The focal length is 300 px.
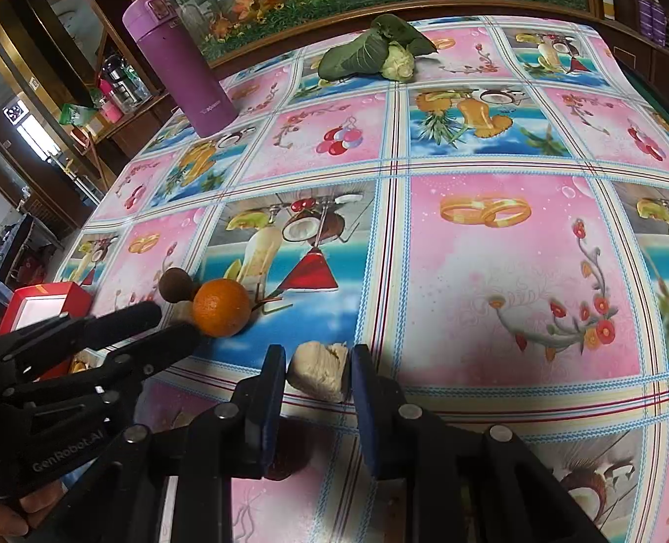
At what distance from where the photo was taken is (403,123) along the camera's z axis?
226 mm

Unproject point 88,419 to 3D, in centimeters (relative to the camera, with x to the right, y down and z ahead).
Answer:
(-8.0, 4.8, 6.6)

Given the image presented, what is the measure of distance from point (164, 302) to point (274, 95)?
32.3 centimetres

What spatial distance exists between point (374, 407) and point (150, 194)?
1.191 ft

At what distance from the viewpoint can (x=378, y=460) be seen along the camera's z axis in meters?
0.064

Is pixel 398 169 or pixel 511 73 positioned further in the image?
pixel 511 73

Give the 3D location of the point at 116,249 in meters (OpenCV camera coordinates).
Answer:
(-0.244, -0.026, 0.276)

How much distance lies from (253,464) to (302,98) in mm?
370

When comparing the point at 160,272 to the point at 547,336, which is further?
the point at 160,272

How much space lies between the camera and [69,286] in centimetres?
21.8

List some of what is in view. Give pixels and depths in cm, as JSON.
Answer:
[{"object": "orange", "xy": [221, 306], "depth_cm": 14.4}]

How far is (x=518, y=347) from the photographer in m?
0.110

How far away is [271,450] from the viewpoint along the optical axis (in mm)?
72

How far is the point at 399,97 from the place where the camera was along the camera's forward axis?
257 millimetres

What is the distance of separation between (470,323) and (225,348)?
12.6 cm

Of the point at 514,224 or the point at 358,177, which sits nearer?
the point at 514,224

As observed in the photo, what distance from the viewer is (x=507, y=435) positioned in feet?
0.208

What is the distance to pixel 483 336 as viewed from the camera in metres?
0.119
